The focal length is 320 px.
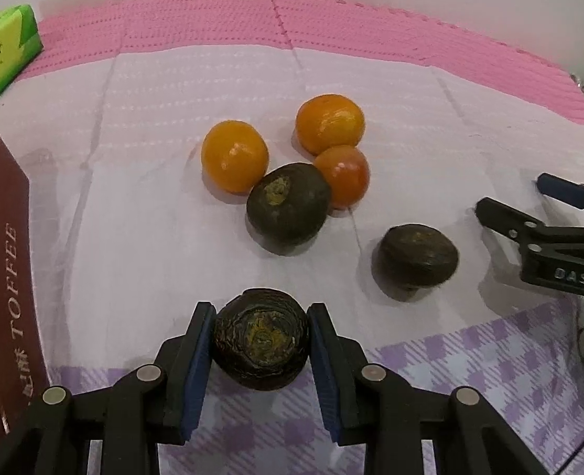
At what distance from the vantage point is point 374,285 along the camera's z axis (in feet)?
0.52

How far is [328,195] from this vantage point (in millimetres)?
146

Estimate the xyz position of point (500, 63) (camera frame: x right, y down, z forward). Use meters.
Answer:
(0.306, -0.243, 0.343)

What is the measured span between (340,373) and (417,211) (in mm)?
133

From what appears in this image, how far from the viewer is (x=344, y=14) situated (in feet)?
1.01

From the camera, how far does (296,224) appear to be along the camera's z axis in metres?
0.14

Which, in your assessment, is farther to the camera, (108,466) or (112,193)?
(112,193)

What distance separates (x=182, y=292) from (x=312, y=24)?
0.29m

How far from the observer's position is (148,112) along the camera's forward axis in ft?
0.61

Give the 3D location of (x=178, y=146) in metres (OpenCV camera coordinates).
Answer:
(-0.066, -0.054, 0.177)

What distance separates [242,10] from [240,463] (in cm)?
37.2

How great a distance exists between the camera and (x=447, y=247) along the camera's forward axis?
0.458 feet

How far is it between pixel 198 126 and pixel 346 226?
4.30 inches

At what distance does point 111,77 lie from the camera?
20.2cm

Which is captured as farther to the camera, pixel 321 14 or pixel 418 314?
pixel 321 14

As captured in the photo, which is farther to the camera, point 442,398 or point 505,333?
point 505,333

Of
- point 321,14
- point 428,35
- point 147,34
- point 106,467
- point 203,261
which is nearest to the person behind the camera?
point 106,467

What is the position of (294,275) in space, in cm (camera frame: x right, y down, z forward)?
(0.1, 1.8, 15.2)

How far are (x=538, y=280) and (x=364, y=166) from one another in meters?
0.11

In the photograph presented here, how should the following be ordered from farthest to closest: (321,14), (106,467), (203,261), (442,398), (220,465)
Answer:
1. (321,14)
2. (203,261)
3. (220,465)
4. (442,398)
5. (106,467)

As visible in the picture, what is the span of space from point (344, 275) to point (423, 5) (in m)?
0.42

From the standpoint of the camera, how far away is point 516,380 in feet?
0.47

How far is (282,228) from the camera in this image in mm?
143
